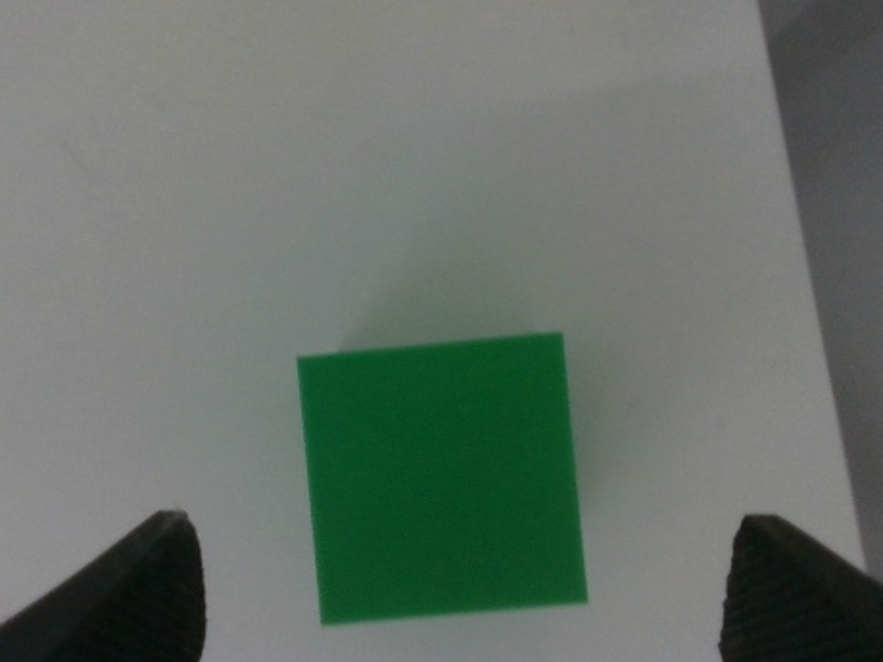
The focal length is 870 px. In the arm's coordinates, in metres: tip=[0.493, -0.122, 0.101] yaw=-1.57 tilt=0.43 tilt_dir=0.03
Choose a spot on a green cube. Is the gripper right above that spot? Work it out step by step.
Green cube: pixel (440, 476)
Going straight down, the gripper lands at: (455, 546)
Offset right in the image ≈ -0.003 m
Offset up in the image ≈ 0.013 m
Image right, in the arm's axes = (cos(yaw), sin(yaw)) = (cos(-1.57), sin(-1.57)) = (0.001, -1.000)
Image up, in the arm's axes = (-sin(yaw), cos(yaw)) = (1.000, 0.001)
Move = offset right × image right + offset up × image up = -0.003 × (0.001, -1.000) + 0.013 × (1.000, 0.001) = (0.013, 0.003) m
Target = tip + move = (0.493, -0.122) + (0.013, 0.003) = (0.506, -0.119) m
Length of the move = √(0.013² + 0.003²) = 0.013 m
Lined up (within 0.02 m)? 0.013 < 0.02, so yes
